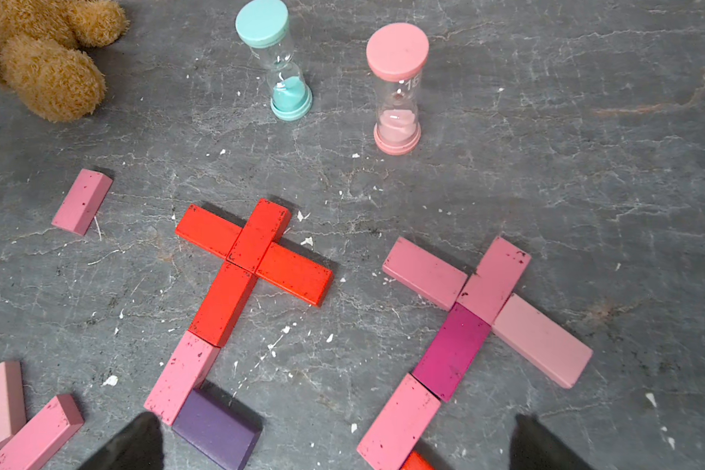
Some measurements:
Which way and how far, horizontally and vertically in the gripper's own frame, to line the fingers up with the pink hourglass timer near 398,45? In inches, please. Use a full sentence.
The in-plane displacement from the gripper axis to the pink hourglass timer near 398,45 amounts to 1.5 in to the right and 3.0 in up.

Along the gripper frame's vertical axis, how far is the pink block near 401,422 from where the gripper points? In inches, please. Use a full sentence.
The gripper's vertical error to the pink block near 401,422, expressed in its own frame, is 5.5 in down.

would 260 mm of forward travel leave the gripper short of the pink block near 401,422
No

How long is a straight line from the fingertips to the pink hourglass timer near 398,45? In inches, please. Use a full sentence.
Right now, the pink hourglass timer near 398,45 is 9.4 in from the gripper tips.

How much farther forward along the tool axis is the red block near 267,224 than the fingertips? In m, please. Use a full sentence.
Moving straight along its axis, the tool tip reaches the level of the red block near 267,224 after 0.221 m.

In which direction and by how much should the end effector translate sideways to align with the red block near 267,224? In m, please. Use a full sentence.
Lining my fingers up with the red block near 267,224 takes a sideways move of 0.066 m to the left.

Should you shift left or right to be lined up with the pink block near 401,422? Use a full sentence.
For alignment with the pink block near 401,422, the direction of travel is right.

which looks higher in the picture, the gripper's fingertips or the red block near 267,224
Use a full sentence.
In the picture, the red block near 267,224 appears higher than the gripper's fingertips.

